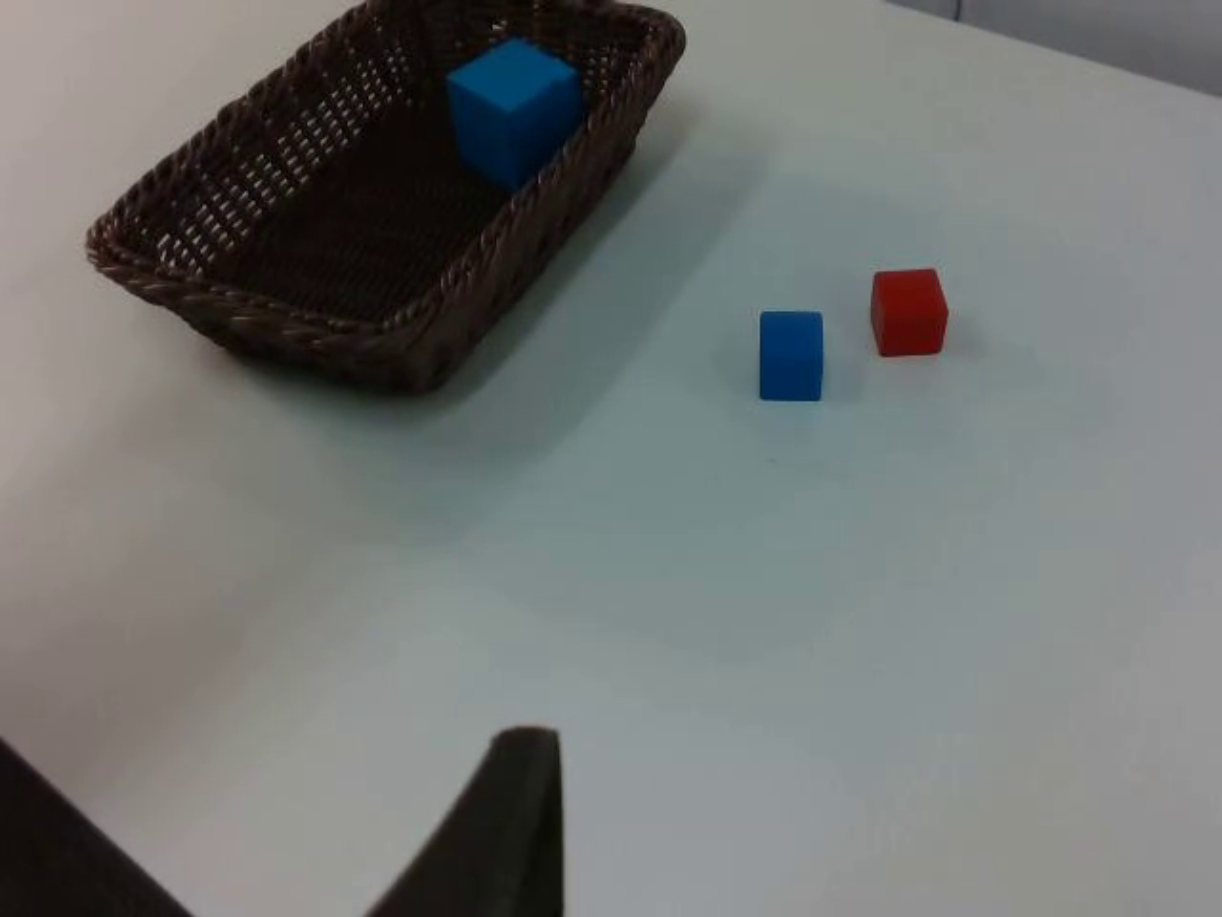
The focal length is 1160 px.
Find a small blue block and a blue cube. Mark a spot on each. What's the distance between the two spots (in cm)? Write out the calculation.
Small blue block: at (791, 335), depth ≈ 52.4 cm
Blue cube: at (516, 100), depth ≈ 59.1 cm
Offset across the image ≈ 18.1 cm
Depth offset = 59.1 - 52.4 = 6.7 cm
Straight-line distance = sqrt(offset across the image^2 + depth offset^2) = sqrt(18.1^2 + 6.7^2) = 19.3 cm
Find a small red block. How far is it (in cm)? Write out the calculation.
Position in the image: (909, 314)
Opposite edges: (907, 272), (912, 354)
Span in pixels = sqrt((912 - 907)^2 + (354 - 272)^2) = 82 px
Actual span ≈ 3.8 cm
Distance = focal length * actual span / span in pixels = 1160 * 3.8 / 82 = 53.8 cm
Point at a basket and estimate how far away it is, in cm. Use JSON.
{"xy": [319, 234], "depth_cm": 62.1}
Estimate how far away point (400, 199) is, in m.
0.64
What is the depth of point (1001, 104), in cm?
68.4
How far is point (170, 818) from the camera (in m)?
0.42
